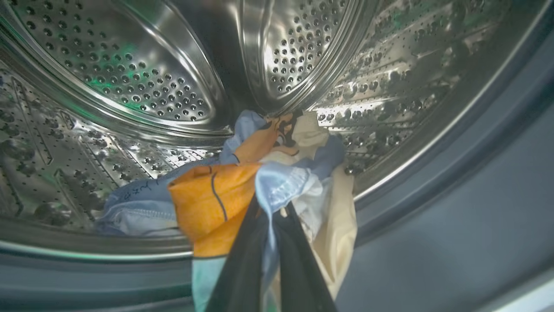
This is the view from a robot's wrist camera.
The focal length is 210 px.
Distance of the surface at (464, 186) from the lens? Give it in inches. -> Looks like 4.0 in.
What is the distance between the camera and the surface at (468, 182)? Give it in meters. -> Approximately 0.101 m.
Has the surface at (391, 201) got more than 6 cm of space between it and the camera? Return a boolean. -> true
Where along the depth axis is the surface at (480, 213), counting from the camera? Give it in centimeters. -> 9.3 cm.
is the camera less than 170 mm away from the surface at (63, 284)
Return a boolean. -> true
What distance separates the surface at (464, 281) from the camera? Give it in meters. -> Estimated at 0.088 m.
